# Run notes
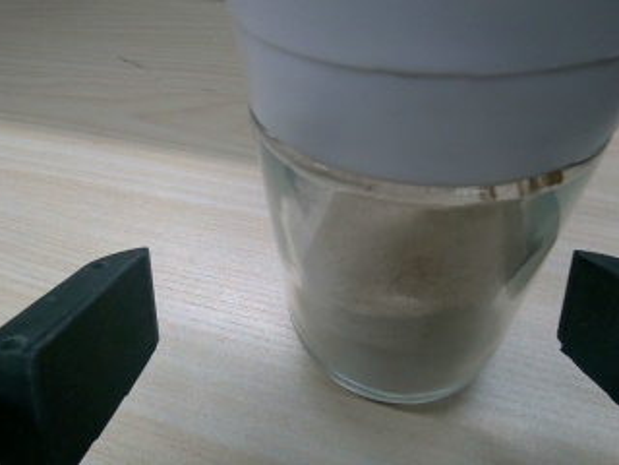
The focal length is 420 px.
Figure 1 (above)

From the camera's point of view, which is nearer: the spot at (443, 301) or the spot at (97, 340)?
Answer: The spot at (97, 340)
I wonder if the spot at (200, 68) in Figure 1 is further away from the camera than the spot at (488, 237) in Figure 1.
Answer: Yes
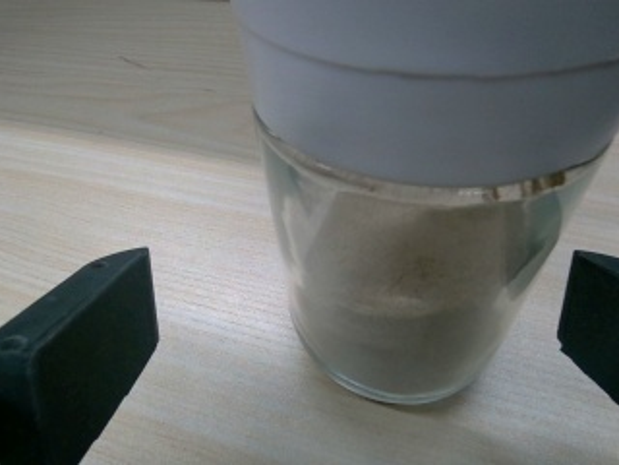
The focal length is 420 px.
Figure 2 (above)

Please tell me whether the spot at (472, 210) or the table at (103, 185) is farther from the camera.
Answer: The table at (103, 185)
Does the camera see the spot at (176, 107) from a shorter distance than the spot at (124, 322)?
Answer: No
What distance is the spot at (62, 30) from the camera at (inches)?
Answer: 14.2 inches
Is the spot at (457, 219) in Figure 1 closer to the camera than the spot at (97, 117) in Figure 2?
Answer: Yes
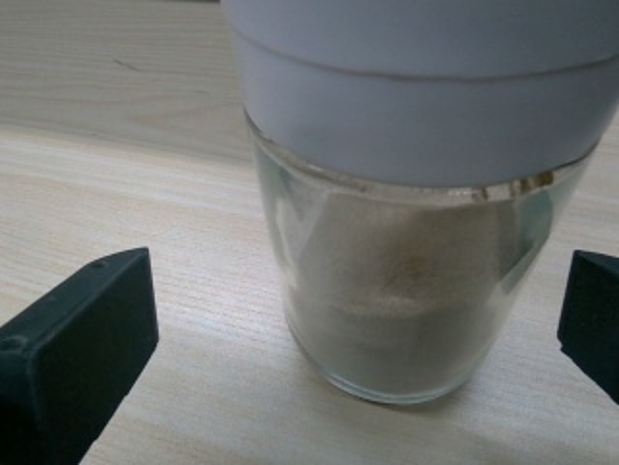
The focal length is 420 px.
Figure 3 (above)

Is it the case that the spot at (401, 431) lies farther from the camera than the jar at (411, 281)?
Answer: Yes
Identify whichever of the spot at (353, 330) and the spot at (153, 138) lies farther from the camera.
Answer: The spot at (153, 138)
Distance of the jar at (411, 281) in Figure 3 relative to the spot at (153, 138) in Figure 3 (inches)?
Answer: 8.0 inches
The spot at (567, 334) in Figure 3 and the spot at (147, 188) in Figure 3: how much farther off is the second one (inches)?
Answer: 5.0 inches
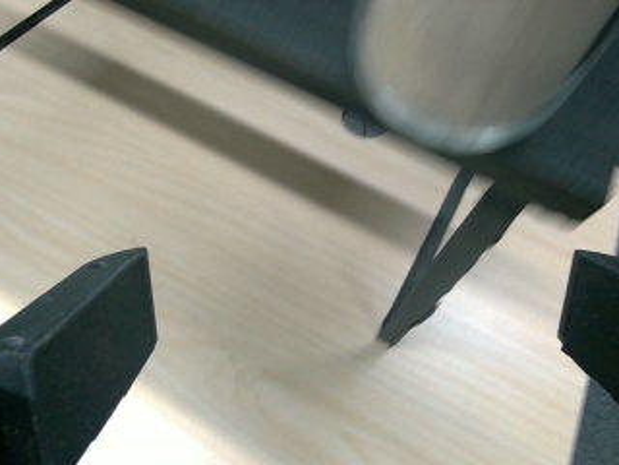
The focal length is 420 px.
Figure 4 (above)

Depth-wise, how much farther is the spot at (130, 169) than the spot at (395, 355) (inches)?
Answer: 2.6 inches
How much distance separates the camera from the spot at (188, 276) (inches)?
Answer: 14.4 inches
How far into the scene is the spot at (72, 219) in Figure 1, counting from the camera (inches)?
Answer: 8.1 inches
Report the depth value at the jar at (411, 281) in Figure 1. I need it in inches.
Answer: 3.6 inches
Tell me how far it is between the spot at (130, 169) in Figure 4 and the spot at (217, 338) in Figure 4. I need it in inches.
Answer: 7.6 inches
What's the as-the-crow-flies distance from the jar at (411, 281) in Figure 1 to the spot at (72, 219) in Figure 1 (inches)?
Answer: 7.1 inches
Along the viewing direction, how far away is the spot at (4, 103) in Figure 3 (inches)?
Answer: 11.2 inches
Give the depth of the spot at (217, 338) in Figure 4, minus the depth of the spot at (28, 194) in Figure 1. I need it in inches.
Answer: 4.9 inches
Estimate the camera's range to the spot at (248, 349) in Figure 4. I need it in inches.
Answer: 13.5 inches
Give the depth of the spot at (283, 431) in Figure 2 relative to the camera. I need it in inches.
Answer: 5.4 inches
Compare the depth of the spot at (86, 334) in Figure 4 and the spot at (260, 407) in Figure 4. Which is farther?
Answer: The spot at (260, 407) in Figure 4
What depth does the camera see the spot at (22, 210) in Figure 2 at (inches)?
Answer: 8.4 inches
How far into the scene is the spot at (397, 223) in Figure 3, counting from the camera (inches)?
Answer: 3.2 inches
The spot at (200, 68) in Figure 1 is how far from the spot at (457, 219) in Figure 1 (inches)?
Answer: 10.6 inches
